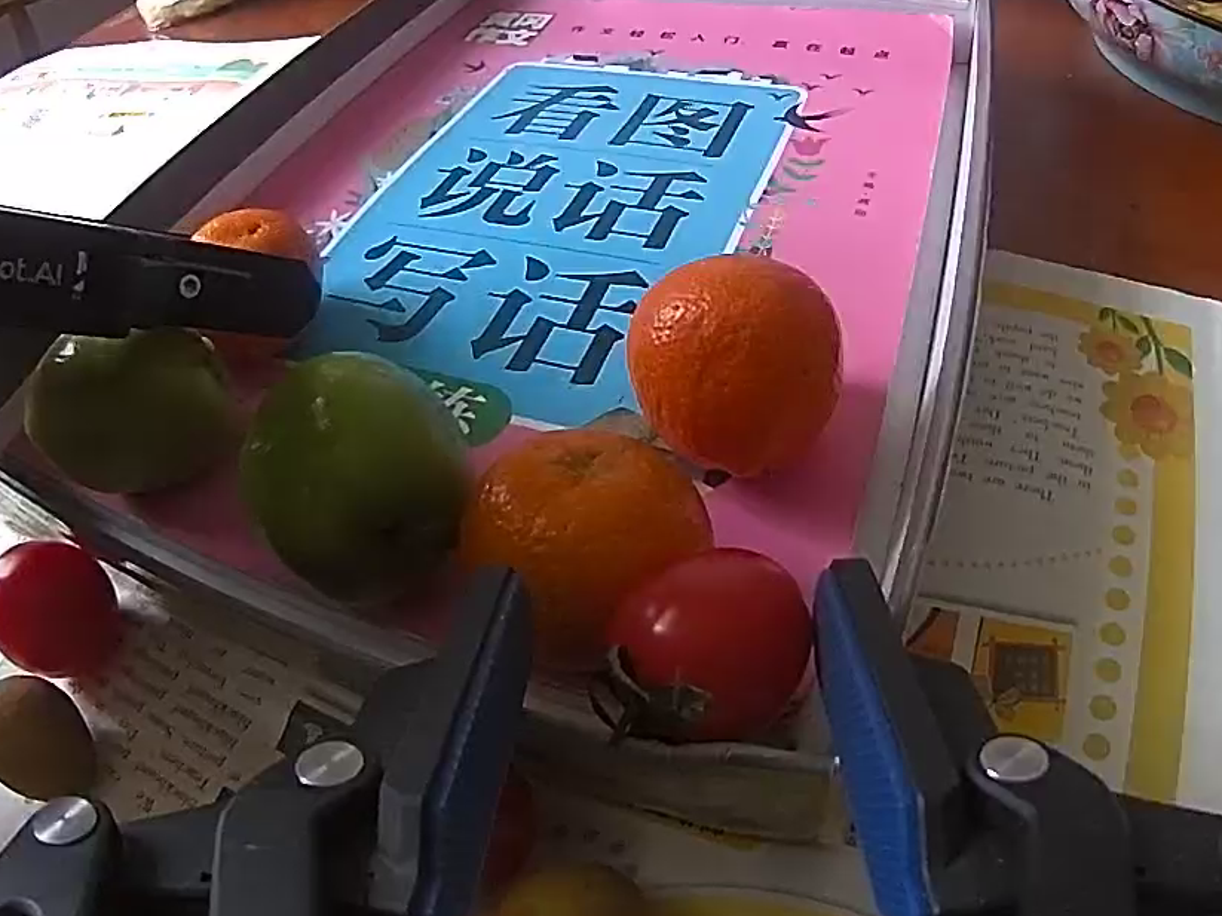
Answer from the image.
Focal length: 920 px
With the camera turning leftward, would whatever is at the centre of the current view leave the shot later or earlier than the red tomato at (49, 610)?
earlier

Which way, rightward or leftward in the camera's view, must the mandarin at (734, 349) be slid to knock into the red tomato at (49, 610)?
leftward

